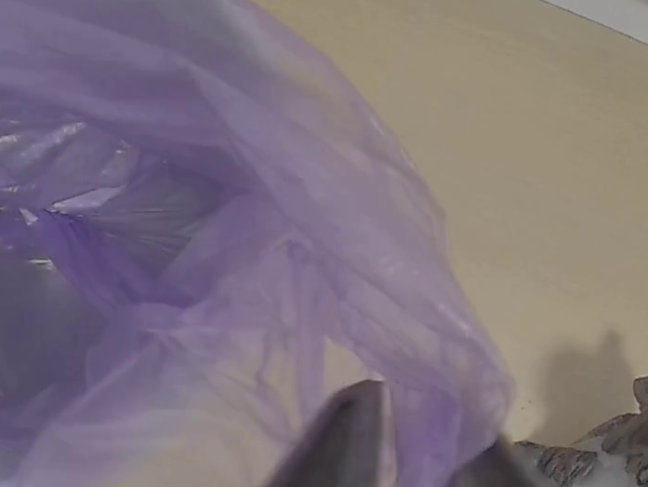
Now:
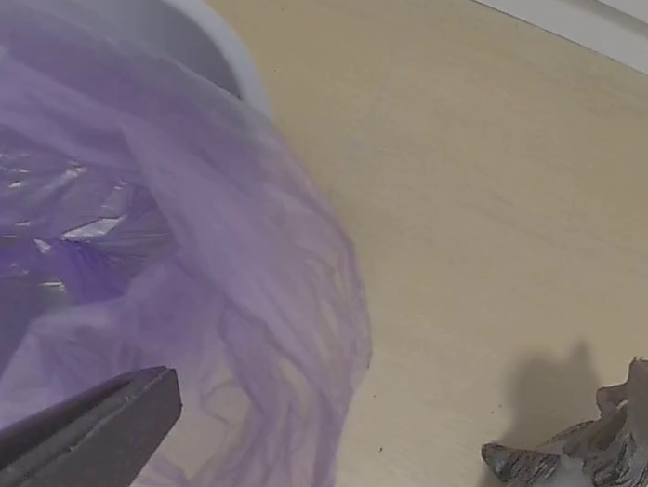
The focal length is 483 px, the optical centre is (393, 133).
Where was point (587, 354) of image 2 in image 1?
[618, 343]
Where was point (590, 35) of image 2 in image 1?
[606, 12]
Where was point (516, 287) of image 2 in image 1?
[542, 274]
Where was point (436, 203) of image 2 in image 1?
[454, 187]
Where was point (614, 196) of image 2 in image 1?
[638, 176]
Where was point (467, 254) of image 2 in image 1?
[489, 241]
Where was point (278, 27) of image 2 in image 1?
[281, 8]
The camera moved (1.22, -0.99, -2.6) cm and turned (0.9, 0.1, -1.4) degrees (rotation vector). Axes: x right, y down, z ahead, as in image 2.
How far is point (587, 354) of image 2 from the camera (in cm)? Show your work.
Same point in image 1: (618, 343)
Lens distortion: too large to triangulate
Depth ≈ 38.5 cm
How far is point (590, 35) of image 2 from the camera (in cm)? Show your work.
Same point in image 1: (606, 12)
Lens distortion: too large to triangulate
Depth ≈ 57.8 cm
